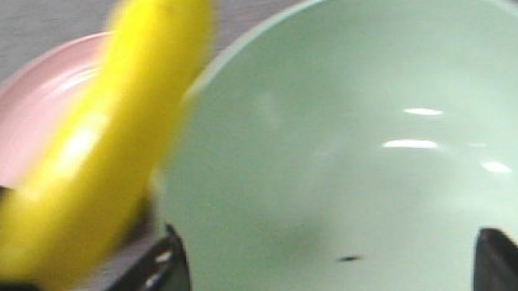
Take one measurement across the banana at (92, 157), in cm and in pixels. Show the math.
Physical span ≈ 12.4 cm
Edge pixels: (0, 280), (212, 0)
Span in pixels = √((212 − 0)² + (280 − 0)²) = 351 px
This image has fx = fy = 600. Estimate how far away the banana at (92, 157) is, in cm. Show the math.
Distance = focal length × physical span ÷ span in pixels = 600 × 12.4 ÷ 351 = 21.2 cm
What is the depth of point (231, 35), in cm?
47.6
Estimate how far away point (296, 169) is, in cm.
34.2
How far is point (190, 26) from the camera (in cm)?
22.5
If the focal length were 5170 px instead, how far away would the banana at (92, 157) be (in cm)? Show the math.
Distance = focal length × physical span ÷ span in pixels = 5170 × 12.4 ÷ 351 = 182.6 cm
